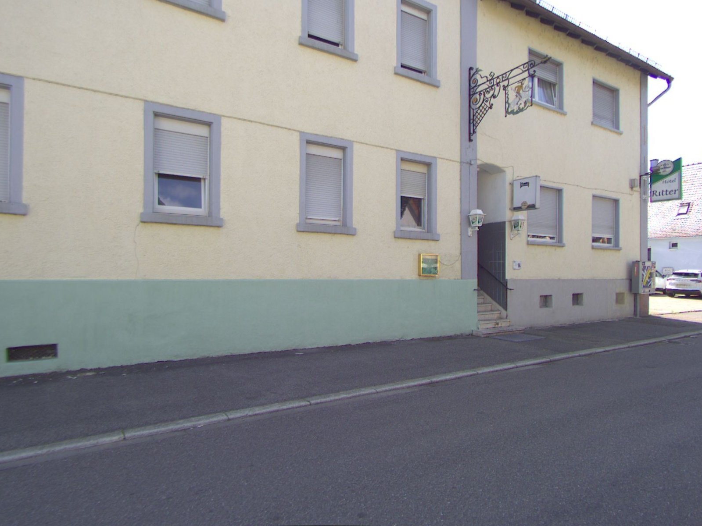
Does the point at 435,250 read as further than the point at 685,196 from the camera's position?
No

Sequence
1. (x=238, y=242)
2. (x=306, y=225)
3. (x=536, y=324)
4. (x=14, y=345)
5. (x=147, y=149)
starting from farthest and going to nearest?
(x=536, y=324)
(x=306, y=225)
(x=238, y=242)
(x=147, y=149)
(x=14, y=345)

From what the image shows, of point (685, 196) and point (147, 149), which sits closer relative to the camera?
point (147, 149)

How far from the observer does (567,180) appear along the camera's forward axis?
13.0 meters

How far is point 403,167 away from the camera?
9675 millimetres

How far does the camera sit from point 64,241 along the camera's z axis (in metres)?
5.90

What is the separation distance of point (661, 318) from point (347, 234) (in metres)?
11.0

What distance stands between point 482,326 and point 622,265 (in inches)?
304

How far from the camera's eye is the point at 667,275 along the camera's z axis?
87.3ft

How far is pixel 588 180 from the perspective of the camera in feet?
45.1

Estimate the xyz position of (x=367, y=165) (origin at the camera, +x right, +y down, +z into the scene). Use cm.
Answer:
(33, -192, 891)

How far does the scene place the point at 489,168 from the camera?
458 inches

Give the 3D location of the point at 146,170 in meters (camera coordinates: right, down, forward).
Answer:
(-3.16, -1.37, 6.50)

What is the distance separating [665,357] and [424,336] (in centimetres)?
428

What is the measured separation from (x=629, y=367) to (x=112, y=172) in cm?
859

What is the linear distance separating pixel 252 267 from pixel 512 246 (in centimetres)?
725

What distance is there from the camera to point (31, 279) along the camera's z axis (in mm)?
5639

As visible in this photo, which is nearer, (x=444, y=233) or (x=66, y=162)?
(x=66, y=162)

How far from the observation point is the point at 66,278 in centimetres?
589

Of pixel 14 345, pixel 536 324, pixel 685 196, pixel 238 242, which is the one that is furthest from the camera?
pixel 685 196

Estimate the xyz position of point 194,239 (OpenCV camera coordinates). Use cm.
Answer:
(-256, -36, 690)

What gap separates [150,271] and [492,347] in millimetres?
6274

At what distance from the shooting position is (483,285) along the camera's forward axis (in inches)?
465
